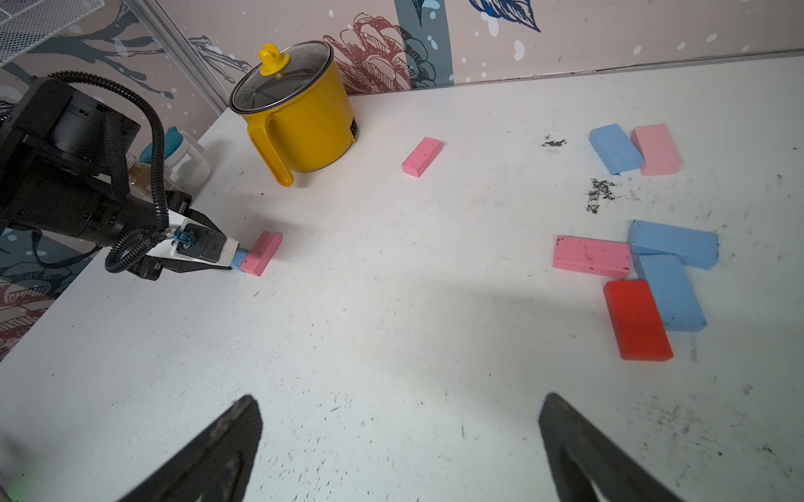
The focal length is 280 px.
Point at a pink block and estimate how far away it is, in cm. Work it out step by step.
Position in the image: (582, 255)
Endpoints: (590, 273), (595, 240)
Size in pixels = √((595 - 590)² + (273 - 240)²) = 33 px
Actual size ≈ 3.2 cm
Distance = focal length · actual size / size in pixels = 280 · 3.2 / 33 = 27.2 cm
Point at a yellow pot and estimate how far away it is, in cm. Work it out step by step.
Position in the image: (289, 98)
Endpoints: (248, 134), (340, 78)
Size in pixels = √((340 - 248)² + (134 - 78)²) = 108 px
Actual size ≈ 15.4 cm
Distance = focal length · actual size / size in pixels = 280 · 15.4 / 108 = 39.9 cm
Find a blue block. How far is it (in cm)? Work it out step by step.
Position in the image: (660, 269)
Endpoints: (654, 299), (689, 282)
Size in pixels = √((689 - 654)² + (299 - 282)²) = 39 px
Actual size ≈ 3.2 cm
Distance = focal length · actual size / size in pixels = 280 · 3.2 / 39 = 23.0 cm
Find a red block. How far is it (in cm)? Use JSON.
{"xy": [643, 342], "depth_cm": 22.3}
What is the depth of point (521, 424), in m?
0.228
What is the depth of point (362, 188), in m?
0.429
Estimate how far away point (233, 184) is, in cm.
53.7
